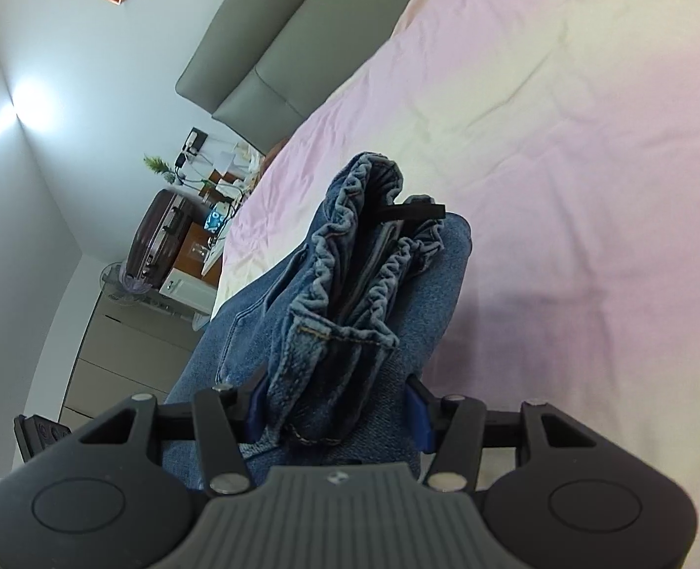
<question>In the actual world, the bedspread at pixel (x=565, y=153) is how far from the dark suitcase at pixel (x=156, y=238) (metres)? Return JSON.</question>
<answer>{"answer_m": 1.927}</answer>
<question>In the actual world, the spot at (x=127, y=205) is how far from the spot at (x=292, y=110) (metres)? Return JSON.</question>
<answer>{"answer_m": 1.609}</answer>
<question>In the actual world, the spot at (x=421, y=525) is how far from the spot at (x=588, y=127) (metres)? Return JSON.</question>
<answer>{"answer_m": 0.359}</answer>
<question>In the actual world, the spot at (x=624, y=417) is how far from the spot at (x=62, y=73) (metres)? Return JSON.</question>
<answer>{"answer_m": 2.244}</answer>
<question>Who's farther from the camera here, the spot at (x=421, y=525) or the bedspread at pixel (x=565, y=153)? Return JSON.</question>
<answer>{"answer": "bedspread at pixel (x=565, y=153)"}</answer>
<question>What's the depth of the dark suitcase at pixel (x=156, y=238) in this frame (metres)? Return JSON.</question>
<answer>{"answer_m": 1.758}</answer>
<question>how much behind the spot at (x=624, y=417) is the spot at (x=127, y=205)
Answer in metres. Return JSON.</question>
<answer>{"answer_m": 1.910}</answer>
